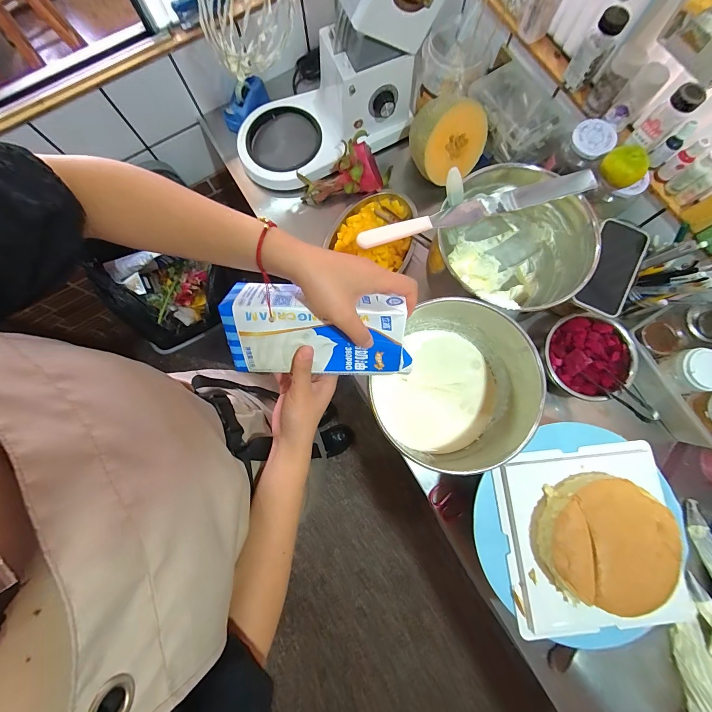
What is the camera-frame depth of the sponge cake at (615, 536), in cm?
42.6
